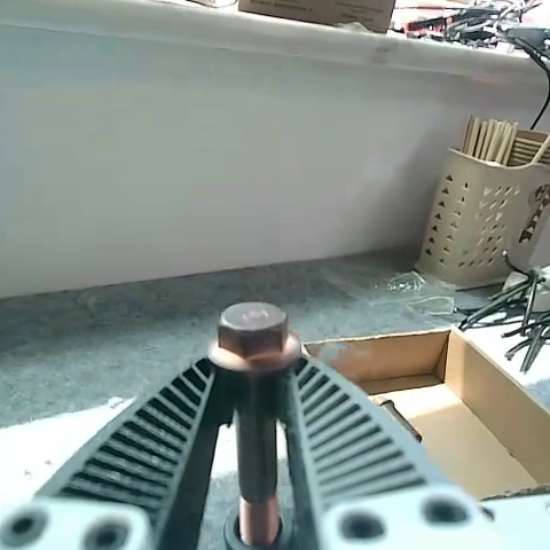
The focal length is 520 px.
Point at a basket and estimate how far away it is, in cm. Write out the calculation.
Location: (493, 206)
Edge pixels: (466, 288), (507, 166)
Apparent span = sqrt((507 - 466)^2 + (288 - 166)^2) = 129 px
Actual span: about 15.2 cm
Distance from the camera = focal length * actual span / apparent span = 520 * 15.2 / 129 = 61.3 cm
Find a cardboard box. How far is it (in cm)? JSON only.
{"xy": [495, 441], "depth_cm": 39.5}
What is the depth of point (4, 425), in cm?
34.7
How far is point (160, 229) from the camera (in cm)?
52.8
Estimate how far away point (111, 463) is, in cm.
8.5
